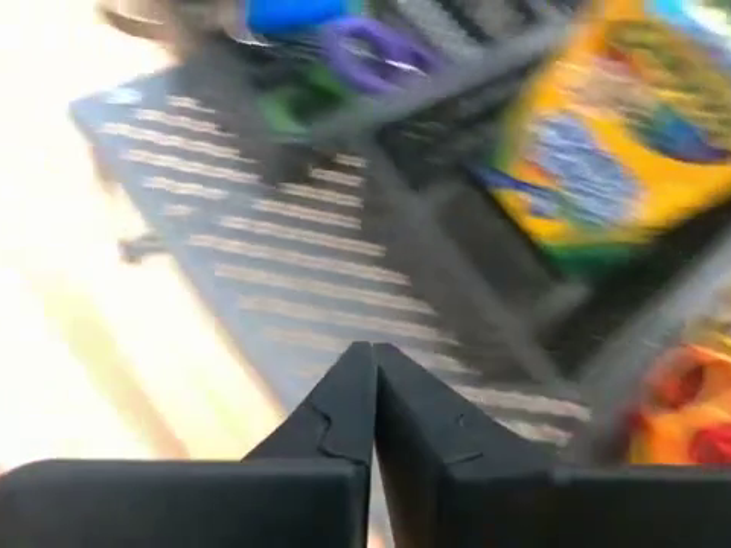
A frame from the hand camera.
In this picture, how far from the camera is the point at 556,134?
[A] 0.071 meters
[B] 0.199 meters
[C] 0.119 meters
B
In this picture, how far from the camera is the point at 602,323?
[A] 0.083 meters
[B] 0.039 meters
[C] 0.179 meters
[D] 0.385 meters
C
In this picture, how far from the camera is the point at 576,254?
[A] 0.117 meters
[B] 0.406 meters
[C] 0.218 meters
C
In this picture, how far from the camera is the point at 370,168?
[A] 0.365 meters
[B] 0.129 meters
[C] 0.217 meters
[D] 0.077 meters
C
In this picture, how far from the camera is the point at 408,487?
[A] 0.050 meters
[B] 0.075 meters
B
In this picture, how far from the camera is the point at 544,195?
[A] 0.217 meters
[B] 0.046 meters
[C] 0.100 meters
A
